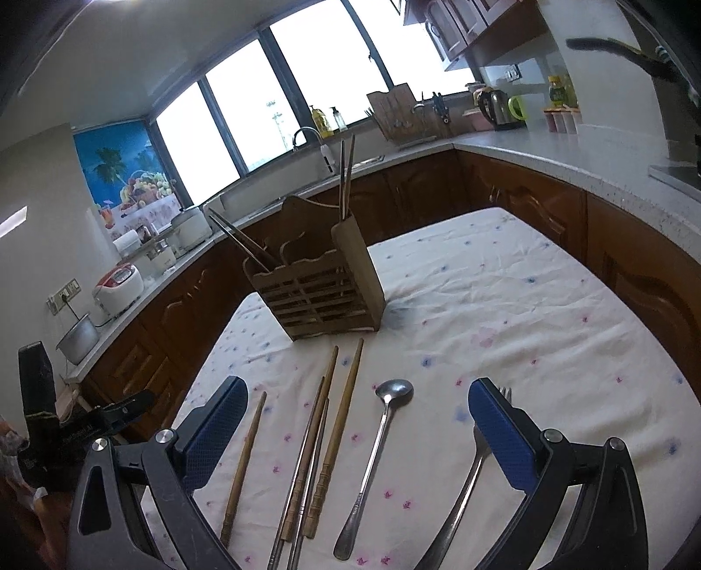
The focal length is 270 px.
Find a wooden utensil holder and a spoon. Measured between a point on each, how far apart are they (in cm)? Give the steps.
Wooden utensil holder: at (332, 291), depth ≈ 32.2 cm
Spoon: at (395, 393), depth ≈ 24.3 cm
Difference in the image plane ≈ 11.8 cm
Depth difference = 32.2 − 24.3 = 7.9 cm
Distance = √(difference in the image plane² + depth difference²) = √(11.8² + 7.9²) = 14.2 cm
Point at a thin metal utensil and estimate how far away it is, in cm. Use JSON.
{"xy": [310, 479], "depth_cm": 19.8}
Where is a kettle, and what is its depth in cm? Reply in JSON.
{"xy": [493, 101], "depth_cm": 94.8}
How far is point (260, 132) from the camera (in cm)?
171.1
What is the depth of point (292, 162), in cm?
167.6
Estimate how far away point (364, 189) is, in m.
1.216
